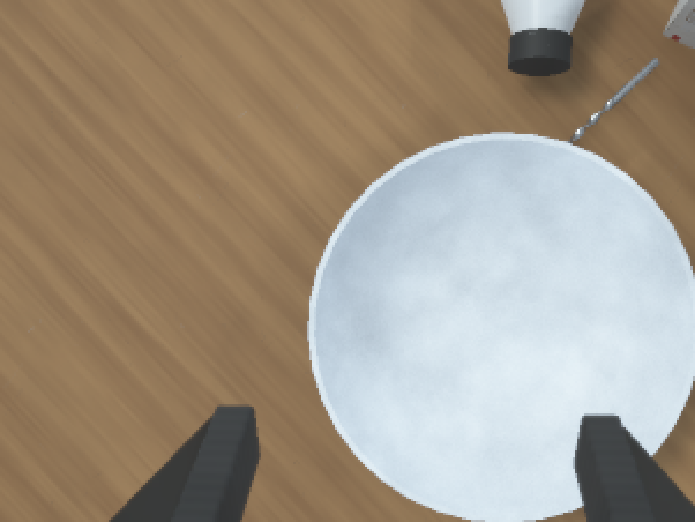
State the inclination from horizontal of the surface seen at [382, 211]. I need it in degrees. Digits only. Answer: 54
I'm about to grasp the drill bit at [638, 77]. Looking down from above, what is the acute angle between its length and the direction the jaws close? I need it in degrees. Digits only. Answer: 44
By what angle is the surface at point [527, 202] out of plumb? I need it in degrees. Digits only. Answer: 53
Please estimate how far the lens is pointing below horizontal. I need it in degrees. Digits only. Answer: 80
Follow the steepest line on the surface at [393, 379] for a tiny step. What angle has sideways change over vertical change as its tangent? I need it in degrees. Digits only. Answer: 57
